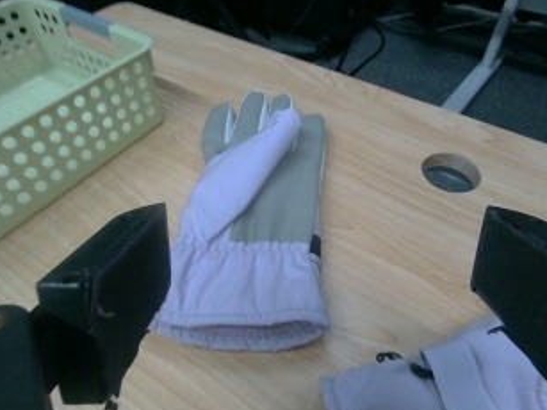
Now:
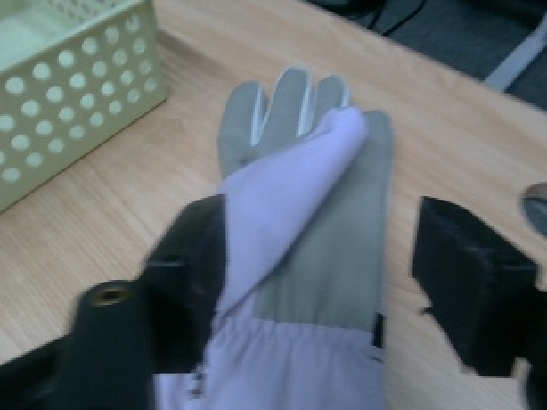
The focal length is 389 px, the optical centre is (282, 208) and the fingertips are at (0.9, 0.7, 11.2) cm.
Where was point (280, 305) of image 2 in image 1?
[248, 234]
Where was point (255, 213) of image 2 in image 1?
[225, 181]
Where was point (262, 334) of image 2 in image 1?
[236, 250]
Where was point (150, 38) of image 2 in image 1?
[149, 77]
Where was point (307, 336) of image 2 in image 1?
[266, 248]
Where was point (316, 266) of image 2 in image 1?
[271, 209]
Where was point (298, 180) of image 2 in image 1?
[253, 157]
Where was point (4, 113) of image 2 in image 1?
[41, 138]
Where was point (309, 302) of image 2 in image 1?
[266, 230]
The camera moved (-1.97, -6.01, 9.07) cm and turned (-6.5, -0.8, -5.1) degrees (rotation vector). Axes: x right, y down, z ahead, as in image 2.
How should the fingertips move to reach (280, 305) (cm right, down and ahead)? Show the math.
Match in image 1: (248, 234)
Lens distortion: small
Without the rotation = (248, 234) rotated by (6.5, 0.8, 5.1) degrees = (253, 187)
Disparity in y = 187 - 305 = -118 px
Pixels from centre = 187 - 208 = -21 px
Depth = (focal length * move down - pixels from centre * move ahead) / disparity = (389 * (-6.01) - (-21) * 9.07) / (-118) = (-2337.89 - (-190.47)) / (-118) = -2147.42 / (-118) = 18.2 cm
Right of the camera = (x - centre x) * depth / focal length = (280 - 282) * 18.2 / 389 = -0.1 cm
Down from the camera = (y - centre y) * depth / focal length = (305 - 208) * 18.2 / 389 = 4.5 cm
Offset = (right, down, depth) - fingertips = (-0.1, 4.5, 18.2) - (0.9, 0.7, 11.2) = (-1.0, 3.8, 7.0) cm
Between the fingers? no
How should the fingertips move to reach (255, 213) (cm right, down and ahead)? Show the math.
Match in image 1: (225, 181)
Lens distortion: small
Without the rotation = (225, 181) rotated by (6.5, 0.8, 5.1) degrees = (234, 131)
Disparity in y = 131 - 213 = -82 px
Pixels from centre = 131 - 208 = -77 px
Depth = (focal length * move down - pixels from centre * move ahead) / disparity = (389 * (-6.01) - (-77) * 9.07) / (-82) = (-2337.89 - (-698.39)) / (-82) = -1639.5 / (-82) = 20.0 cm
Right of the camera = (x - centre x) * depth / focal length = (255 - 282) * 20.0 / 389 = -1.4 cm
Down from the camera = (y - centre y) * depth / focal length = (213 - 208) * 20.0 / 389 = 0.3 cm
Offset = (right, down, depth) - fingertips = (-1.4, 0.3, 20.0) - (0.9, 0.7, 11.2) = (-2.3, -0.4, 8.8) cm
Between the fingers? no
